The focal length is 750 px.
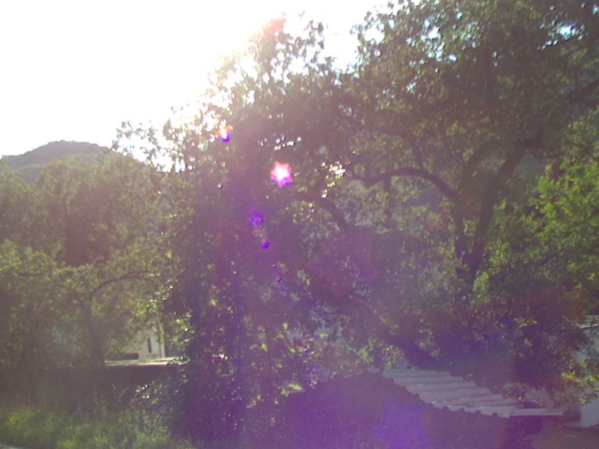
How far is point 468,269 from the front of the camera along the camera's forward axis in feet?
38.9

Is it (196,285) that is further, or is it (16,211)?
(16,211)

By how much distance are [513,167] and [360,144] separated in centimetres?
369

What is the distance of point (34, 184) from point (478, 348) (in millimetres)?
15187

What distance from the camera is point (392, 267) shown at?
8.50 m

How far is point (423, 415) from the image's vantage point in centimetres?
856

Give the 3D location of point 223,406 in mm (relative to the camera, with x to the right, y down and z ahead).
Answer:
(-947, 2195, 9103)

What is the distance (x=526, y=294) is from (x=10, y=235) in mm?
16928

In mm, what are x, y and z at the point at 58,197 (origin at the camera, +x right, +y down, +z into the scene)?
(-6883, -728, 21424)

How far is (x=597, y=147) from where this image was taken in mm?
10848

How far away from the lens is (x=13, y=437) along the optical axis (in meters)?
8.89

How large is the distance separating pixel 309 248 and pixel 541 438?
360 cm

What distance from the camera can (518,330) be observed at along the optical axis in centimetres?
1058

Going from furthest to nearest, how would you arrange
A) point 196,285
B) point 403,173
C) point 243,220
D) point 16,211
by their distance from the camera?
point 16,211 > point 403,173 > point 243,220 > point 196,285

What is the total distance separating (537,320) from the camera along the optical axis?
1050 cm

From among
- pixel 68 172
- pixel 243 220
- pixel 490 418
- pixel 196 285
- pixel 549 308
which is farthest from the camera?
pixel 68 172

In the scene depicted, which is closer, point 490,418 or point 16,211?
point 490,418

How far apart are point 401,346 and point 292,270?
117 inches

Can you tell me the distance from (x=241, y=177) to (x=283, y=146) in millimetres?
930

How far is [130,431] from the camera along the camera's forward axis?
999cm

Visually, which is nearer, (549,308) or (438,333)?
(549,308)

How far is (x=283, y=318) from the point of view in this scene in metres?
9.62

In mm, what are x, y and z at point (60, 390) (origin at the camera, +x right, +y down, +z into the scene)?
(-4771, 3229, 14611)
